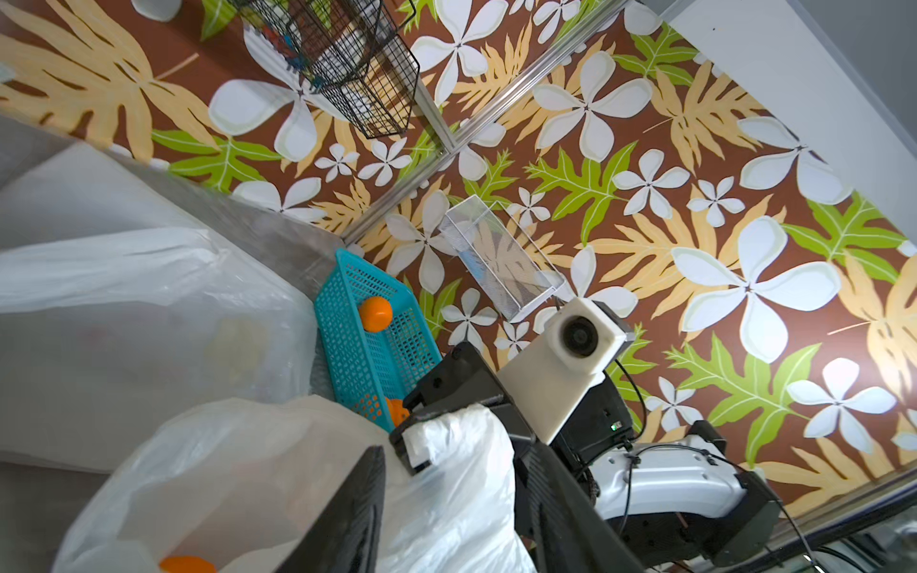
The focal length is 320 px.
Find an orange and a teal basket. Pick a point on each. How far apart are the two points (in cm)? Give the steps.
Orange: at (377, 307), depth ≈ 68.3 cm
Teal basket: at (370, 376), depth ≈ 45.7 cm
Gap across the image ≈ 9.0 cm
Depth gap = 68.3 − 45.7 = 22.6 cm
Total distance = √(gap across the image² + depth gap²) = √(9.0² + 22.6²) = 24.3 cm
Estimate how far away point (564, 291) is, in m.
0.750
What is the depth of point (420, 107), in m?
0.668
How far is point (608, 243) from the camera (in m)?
0.731
